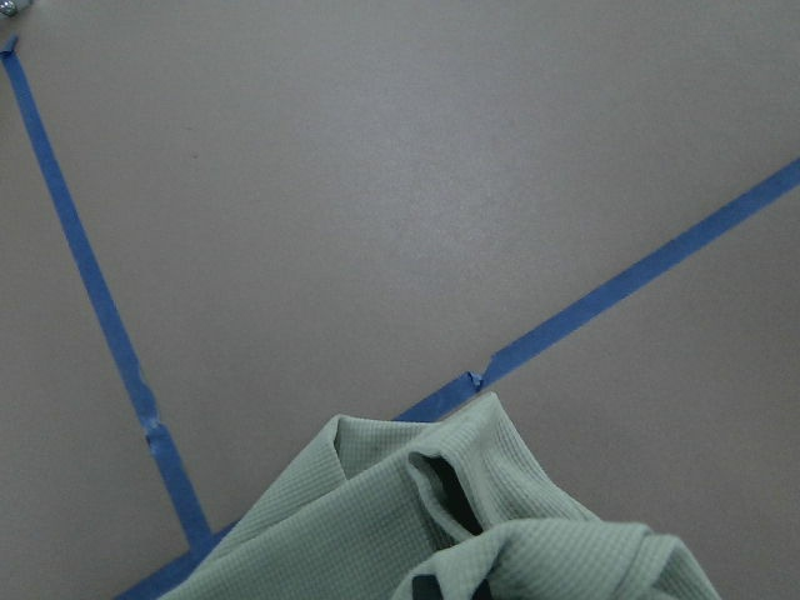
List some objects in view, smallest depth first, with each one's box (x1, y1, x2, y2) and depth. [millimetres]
blue tape: [0, 36, 212, 556]; 228 mm
blue tape: [395, 159, 800, 422]; 238 mm

